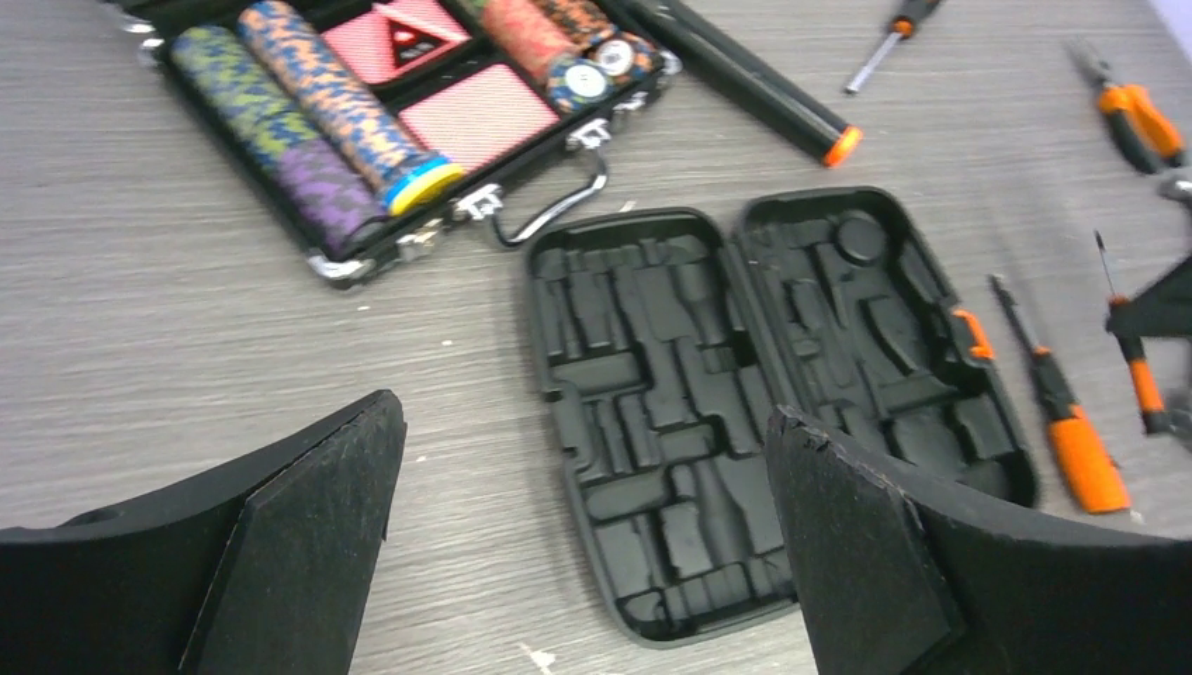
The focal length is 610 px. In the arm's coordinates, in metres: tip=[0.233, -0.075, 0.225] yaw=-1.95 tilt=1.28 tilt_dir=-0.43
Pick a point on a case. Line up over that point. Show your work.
Case: at (697, 324)
Going straight down, the gripper lands at: (522, 521)
Gap right in the picture ~ 0.108 m
Gap up in the picture ~ 0.126 m
Picture right, in the arm's axes = (cos(yaw), sin(yaw)) = (cos(-1.95), sin(-1.95)) = (-0.370, -0.929)
Picture up, in the arm's axes = (-sin(yaw), cos(yaw)) = (0.929, -0.370)
Move = gap right * picture right + gap up * picture up = 0.108 * (-0.370, -0.929) + 0.126 * (0.929, -0.370) = (0.077, -0.147) m
New position = tip + move = (0.233, -0.075) + (0.077, -0.147) = (0.310, -0.222) m
Distance to move = sqrt(0.077**2 + (-0.147)**2) = 0.166 m
Lined up before the move (within 0.02 m)? 0.166 >= 0.02, so no
